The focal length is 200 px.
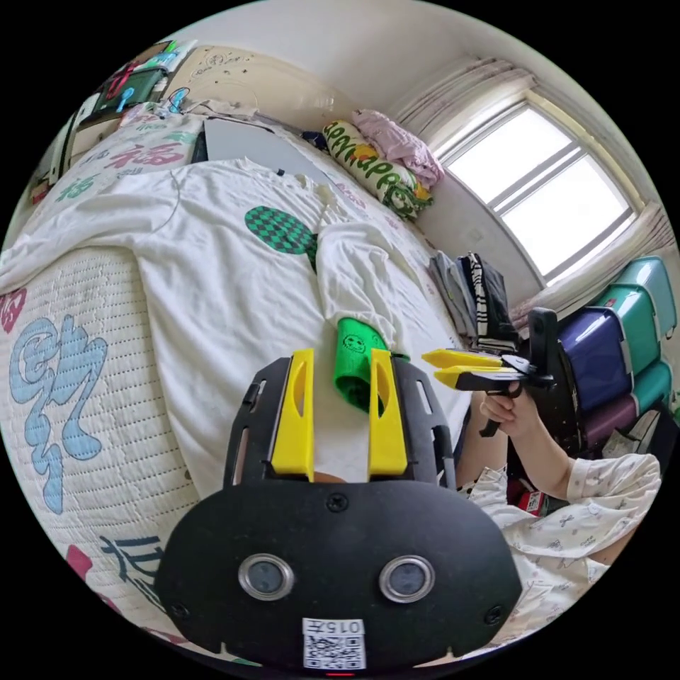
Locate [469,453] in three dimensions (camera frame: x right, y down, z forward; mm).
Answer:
(440, 368, 547)

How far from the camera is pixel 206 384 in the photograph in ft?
0.529

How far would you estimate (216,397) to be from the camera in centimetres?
16.2

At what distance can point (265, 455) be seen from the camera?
0.063 m

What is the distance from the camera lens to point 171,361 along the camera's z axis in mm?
149

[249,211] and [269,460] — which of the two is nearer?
[269,460]

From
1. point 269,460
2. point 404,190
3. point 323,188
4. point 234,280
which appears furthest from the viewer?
point 404,190

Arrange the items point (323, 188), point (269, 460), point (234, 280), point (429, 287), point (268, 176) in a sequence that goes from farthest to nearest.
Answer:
1. point (429, 287)
2. point (323, 188)
3. point (268, 176)
4. point (234, 280)
5. point (269, 460)

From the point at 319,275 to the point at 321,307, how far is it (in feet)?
0.201

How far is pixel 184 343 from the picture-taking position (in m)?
0.162

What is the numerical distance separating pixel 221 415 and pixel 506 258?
2.022 metres

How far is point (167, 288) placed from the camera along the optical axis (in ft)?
0.544

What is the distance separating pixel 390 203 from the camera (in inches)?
52.65

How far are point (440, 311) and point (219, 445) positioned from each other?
2.593ft

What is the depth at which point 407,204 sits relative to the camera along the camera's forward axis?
1.403 metres

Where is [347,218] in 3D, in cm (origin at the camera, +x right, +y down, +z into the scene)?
(1.6, -37.7, 51.5)

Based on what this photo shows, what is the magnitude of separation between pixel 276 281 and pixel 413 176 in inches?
68.09

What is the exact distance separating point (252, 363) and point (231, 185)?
39.6cm

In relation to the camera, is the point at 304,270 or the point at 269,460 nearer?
the point at 269,460

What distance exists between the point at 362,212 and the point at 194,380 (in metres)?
0.862

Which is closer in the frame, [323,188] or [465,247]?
[323,188]

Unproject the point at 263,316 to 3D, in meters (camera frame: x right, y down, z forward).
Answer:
(-0.094, -0.036, 0.226)

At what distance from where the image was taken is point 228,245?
23.7 cm
